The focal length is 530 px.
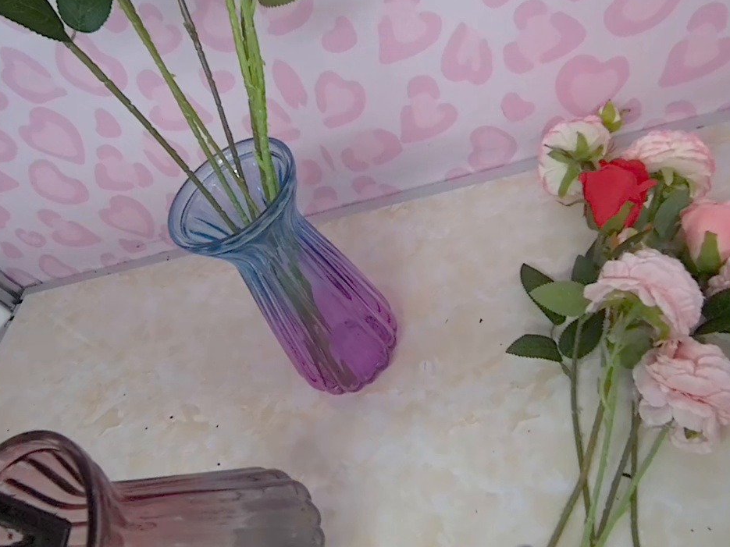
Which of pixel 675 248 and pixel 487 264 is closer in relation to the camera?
pixel 675 248

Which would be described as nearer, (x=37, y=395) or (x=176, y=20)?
(x=176, y=20)

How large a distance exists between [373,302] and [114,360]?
379mm

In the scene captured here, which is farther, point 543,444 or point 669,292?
point 543,444

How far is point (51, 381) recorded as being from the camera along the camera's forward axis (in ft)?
2.277

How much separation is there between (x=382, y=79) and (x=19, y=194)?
1.699 feet

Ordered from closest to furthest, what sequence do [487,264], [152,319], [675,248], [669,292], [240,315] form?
[669,292] < [675,248] < [487,264] < [240,315] < [152,319]

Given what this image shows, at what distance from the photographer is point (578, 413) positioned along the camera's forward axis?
0.409 meters

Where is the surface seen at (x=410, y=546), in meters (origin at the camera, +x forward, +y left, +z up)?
(0.404, -0.036, -0.199)

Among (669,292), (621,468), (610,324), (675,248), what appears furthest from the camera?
(675,248)

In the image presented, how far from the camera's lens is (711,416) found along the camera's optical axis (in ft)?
1.083

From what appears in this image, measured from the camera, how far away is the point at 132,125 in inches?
25.00

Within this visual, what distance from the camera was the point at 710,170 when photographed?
42.2 centimetres

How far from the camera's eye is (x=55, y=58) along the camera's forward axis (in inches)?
22.91

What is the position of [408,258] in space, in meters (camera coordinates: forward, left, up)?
(0.575, -0.050, 0.014)

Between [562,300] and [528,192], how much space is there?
175 mm

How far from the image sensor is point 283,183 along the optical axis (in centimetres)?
35.8

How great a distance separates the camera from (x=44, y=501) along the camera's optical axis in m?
0.262

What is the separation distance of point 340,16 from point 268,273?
266 mm

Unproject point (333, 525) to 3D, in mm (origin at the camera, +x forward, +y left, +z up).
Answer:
(439, 25, -198)

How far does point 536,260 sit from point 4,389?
2.293ft

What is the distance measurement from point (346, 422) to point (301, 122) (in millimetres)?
320

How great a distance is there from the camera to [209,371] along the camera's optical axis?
0.597m
